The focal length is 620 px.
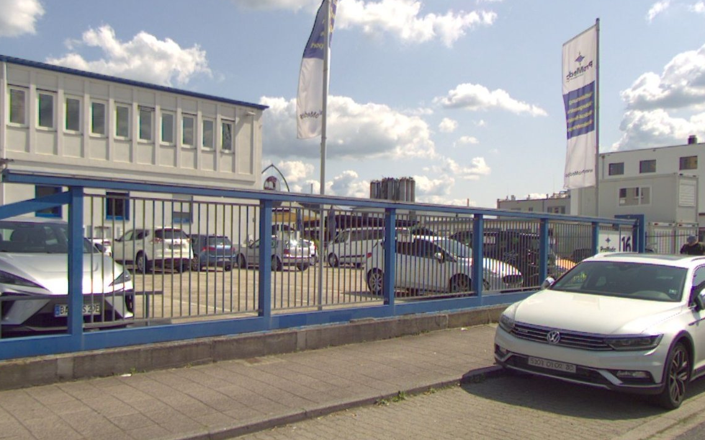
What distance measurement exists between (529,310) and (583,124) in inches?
469

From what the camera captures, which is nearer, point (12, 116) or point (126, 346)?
point (126, 346)

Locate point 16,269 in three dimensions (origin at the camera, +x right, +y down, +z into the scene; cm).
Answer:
(-369, 51, 638)

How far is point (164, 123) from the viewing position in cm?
3201

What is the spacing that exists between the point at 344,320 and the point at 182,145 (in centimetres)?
2071

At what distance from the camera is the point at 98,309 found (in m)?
6.77

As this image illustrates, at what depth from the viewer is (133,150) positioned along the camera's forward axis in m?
25.7

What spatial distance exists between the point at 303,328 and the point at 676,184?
114 ft

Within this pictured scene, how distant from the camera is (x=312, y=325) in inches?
316

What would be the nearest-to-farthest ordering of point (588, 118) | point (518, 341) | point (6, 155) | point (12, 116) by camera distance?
point (518, 341), point (588, 118), point (6, 155), point (12, 116)

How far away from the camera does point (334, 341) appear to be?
26.9ft

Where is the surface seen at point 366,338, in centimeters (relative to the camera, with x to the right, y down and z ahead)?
(18, 161, 866)

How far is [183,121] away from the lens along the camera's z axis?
27661 millimetres

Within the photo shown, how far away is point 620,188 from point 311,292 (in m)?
30.2

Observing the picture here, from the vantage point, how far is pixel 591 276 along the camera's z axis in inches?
346

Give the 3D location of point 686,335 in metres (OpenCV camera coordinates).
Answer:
(3.45, 1.17, 6.80)

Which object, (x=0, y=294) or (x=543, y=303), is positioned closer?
(x=0, y=294)

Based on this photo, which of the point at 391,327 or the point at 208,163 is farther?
the point at 208,163

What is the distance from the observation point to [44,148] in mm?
23058

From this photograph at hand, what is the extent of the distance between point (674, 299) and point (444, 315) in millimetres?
3732

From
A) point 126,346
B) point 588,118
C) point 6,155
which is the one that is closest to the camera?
point 126,346

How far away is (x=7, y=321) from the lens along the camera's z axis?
6118 mm

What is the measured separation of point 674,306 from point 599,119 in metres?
10.5
